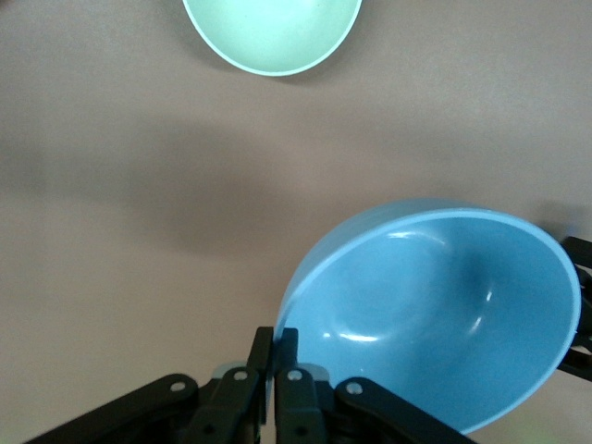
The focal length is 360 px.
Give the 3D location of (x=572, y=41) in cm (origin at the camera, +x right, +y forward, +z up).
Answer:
(26.1, 34.1, 17.7)

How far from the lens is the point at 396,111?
0.354 metres

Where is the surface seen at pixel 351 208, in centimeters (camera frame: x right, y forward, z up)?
(5.8, 39.2, 1.9)

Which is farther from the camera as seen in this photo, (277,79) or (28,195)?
(28,195)

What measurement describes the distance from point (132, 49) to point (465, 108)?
12.60 inches

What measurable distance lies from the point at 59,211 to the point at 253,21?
0.270 m

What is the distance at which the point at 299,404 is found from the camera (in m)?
0.097

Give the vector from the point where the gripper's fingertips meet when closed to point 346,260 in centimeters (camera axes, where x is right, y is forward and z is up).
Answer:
(3.5, 2.4, 4.4)

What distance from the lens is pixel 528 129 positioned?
1.218 ft

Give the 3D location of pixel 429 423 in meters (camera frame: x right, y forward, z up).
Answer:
(0.035, 0.094, -0.052)

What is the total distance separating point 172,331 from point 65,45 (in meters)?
0.318

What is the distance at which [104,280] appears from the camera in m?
0.403

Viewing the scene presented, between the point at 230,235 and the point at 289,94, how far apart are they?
15.9 centimetres

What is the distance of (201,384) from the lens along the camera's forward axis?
1.567ft

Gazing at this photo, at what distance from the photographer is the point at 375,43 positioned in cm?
32.8

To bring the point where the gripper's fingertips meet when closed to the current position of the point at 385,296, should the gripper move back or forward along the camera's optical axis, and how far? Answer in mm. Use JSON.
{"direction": "forward", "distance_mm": 38}

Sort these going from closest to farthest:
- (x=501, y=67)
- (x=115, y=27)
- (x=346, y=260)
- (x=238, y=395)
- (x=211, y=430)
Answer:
(x=211, y=430) → (x=238, y=395) → (x=346, y=260) → (x=115, y=27) → (x=501, y=67)

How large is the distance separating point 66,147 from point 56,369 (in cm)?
28.9

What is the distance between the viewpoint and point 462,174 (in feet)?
1.265

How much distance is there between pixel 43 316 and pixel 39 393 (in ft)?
0.415

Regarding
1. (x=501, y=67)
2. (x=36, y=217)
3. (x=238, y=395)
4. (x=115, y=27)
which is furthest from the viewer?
(x=36, y=217)

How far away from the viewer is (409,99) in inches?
13.77

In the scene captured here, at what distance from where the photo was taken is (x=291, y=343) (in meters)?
0.145

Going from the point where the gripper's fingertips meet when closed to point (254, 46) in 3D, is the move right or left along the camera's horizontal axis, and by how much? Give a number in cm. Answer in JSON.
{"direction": "left", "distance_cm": 2.7}

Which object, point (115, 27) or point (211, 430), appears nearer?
point (211, 430)

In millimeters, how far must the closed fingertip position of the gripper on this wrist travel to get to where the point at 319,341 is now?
41
